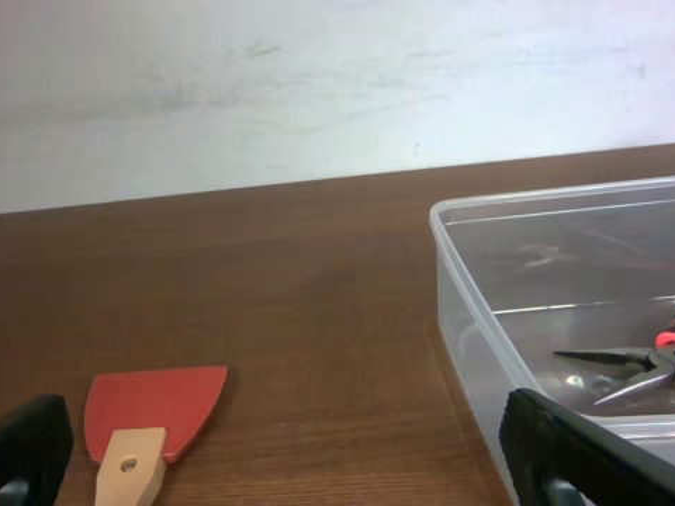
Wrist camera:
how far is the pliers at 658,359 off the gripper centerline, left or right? 23cm right
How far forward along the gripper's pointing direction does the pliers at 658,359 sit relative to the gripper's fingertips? about 16cm
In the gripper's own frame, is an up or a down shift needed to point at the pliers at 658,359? down
